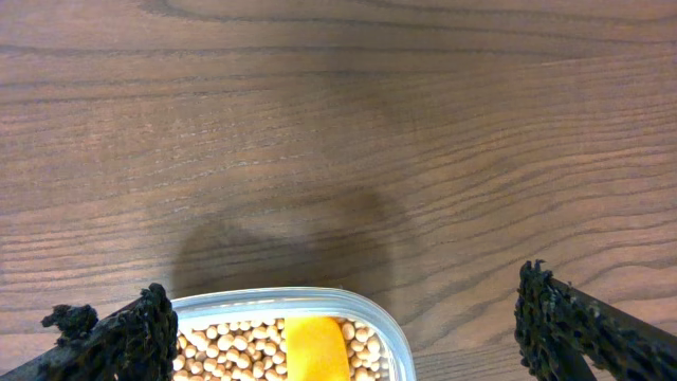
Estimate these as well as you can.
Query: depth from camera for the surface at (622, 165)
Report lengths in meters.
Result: Depth: 0.240 meters.
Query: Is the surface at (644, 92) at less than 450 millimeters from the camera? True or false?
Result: True
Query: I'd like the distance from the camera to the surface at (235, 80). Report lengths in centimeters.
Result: The depth is 22.6 centimeters.
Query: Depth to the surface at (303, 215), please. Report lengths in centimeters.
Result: Maybe 22.8 centimeters.
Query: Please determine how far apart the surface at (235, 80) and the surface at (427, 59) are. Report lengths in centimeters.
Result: They're about 13.0 centimeters apart.
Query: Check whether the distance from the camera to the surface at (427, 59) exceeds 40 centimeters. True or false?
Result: False
